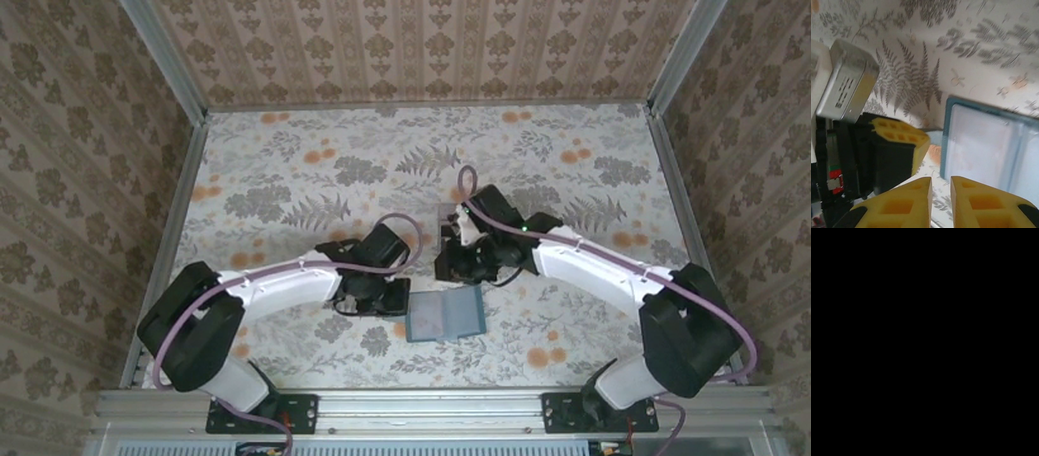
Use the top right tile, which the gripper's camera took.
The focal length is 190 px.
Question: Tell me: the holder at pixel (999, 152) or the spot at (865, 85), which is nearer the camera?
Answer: The spot at (865, 85).

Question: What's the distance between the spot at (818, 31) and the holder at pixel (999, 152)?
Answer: 389 mm.

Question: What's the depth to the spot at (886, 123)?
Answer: 181 mm.

